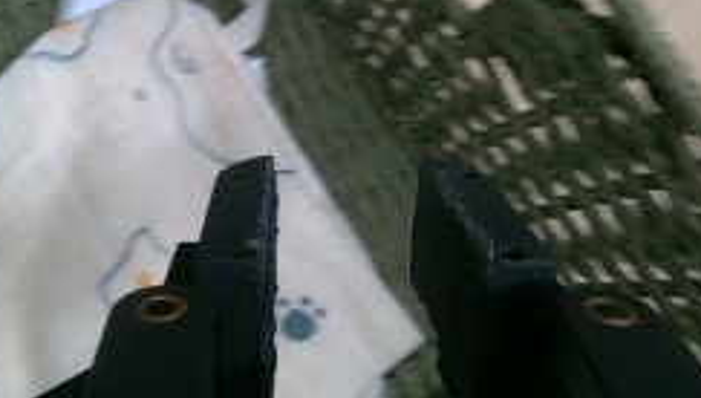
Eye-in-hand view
Identify whichever of the spot at 696,62 and the spot at 116,263 lies farther from the camera.
the spot at 696,62
At what distance from the camera does the spot at 468,154 appear (cm)?
21.4 cm
Check which of the spot at 408,41 and the spot at 41,333 is farther from the camera.
the spot at 408,41
Camera-to-spot at 307,157 range (cm)?
22.7 cm
Using depth, how far is the spot at 41,333 from the spot at 696,62 (cm)?
30.9 cm
